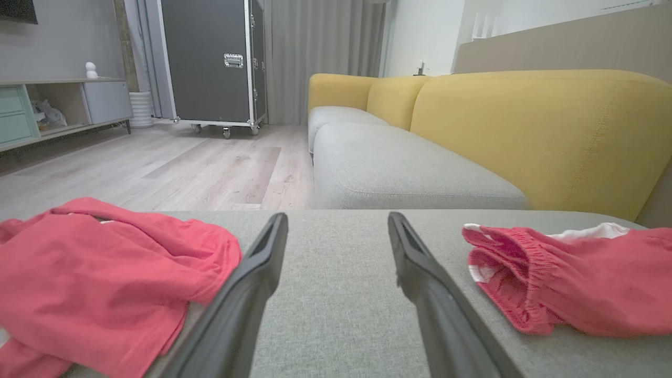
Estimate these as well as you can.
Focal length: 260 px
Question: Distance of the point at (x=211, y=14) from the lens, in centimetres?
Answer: Approx. 203 centimetres.

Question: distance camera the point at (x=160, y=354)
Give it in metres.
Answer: Approx. 0.17 metres.

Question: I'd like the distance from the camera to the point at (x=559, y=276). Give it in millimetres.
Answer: Approx. 206 millimetres.

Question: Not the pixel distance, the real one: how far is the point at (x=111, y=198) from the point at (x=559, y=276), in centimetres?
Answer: Approx. 159 centimetres.

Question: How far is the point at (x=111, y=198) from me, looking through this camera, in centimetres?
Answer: Approx. 118 centimetres.

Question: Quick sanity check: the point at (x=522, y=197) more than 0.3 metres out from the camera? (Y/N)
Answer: Y.

